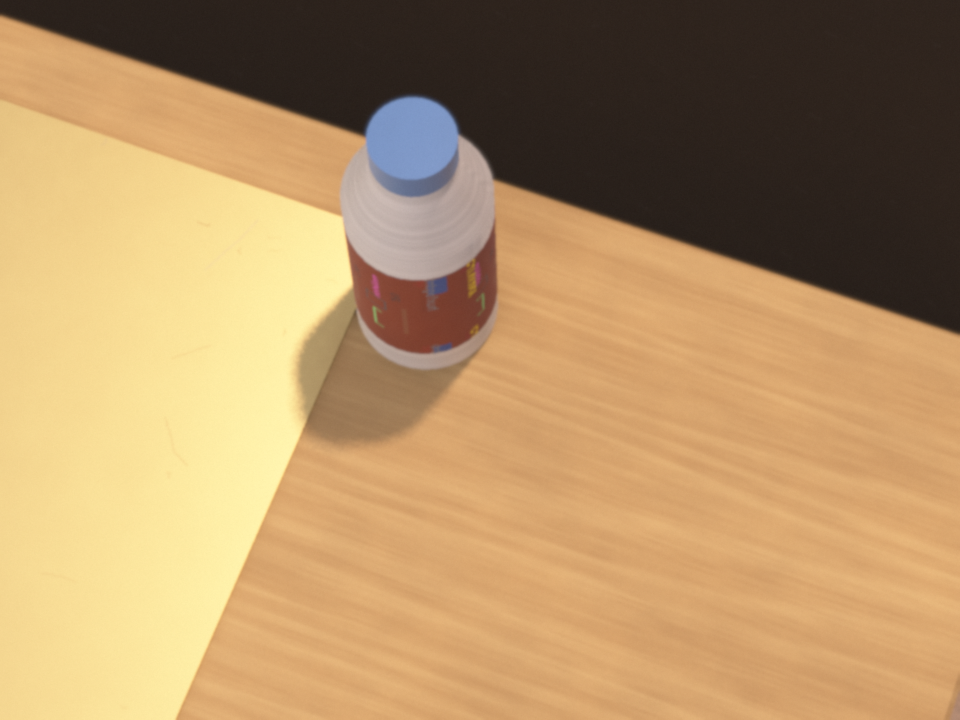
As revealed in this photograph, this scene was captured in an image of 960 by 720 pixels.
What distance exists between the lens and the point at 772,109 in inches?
65.75

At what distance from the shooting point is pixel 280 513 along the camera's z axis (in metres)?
0.987

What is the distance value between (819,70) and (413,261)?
2.417 ft

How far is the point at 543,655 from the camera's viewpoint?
96.5 cm

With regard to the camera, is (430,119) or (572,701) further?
(572,701)

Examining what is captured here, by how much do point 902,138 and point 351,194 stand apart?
786 mm

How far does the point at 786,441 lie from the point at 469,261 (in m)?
0.144

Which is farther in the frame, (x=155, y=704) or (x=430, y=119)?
(x=155, y=704)

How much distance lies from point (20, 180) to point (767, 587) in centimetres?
32.0

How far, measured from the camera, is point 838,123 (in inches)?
65.17

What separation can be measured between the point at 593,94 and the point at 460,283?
0.812 m

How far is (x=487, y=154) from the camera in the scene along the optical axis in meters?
1.876

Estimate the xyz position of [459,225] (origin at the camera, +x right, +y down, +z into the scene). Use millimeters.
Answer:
(-7, -45, 914)

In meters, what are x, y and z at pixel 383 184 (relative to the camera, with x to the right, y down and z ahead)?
(-0.032, -0.057, 0.896)

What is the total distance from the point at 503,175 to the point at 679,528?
36.83 inches

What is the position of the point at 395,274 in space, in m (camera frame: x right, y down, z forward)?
(-0.029, -0.029, 0.929)

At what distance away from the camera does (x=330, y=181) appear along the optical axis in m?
1.037

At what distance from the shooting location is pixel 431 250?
0.915 metres

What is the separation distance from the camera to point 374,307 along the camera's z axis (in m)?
0.967

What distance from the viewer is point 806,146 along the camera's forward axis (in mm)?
1696
